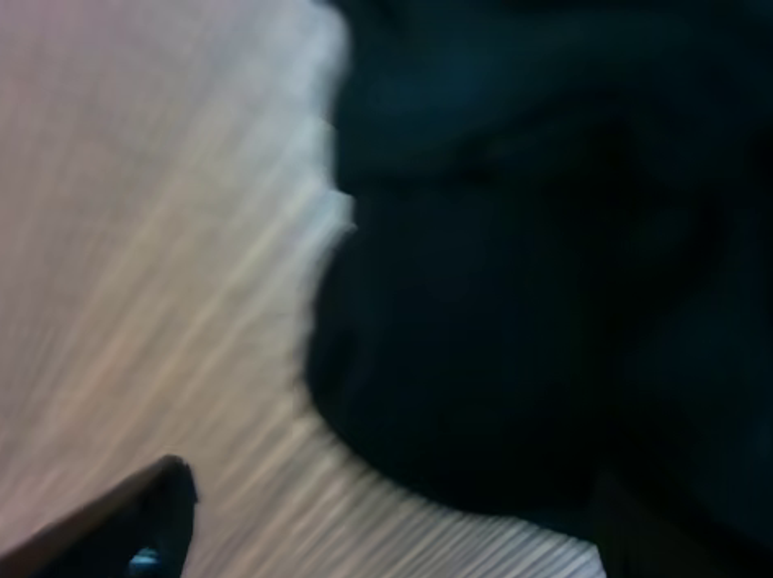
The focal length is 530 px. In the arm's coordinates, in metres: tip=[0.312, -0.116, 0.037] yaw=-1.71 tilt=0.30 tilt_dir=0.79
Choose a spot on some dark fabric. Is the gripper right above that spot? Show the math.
Dark fabric: at (620, 293)
Where the gripper would land: (426, 402)
Error right in the image ≈ 0.041 m
Error up in the image ≈ 0.030 m
Image right, in the arm's axes = (cos(yaw), sin(yaw)) = (cos(-1.71), sin(-1.71)) = (-0.139, -0.990)
Image up, in the arm's axes = (-sin(yaw), cos(yaw)) = (0.990, -0.139)
Move = error right × image right + error up × image up = 0.041 × (-0.139, -0.990) + 0.030 × (0.990, -0.139) = (0.024, -0.045) m
New position = tip + move = (0.312, -0.116) + (0.024, -0.045) = (0.336, -0.161) m
Distance to move = √(0.024² + (-0.045)²) = 0.051 m
Lined up (within 0.02 m)? 0.051 ≥ 0.02, so no
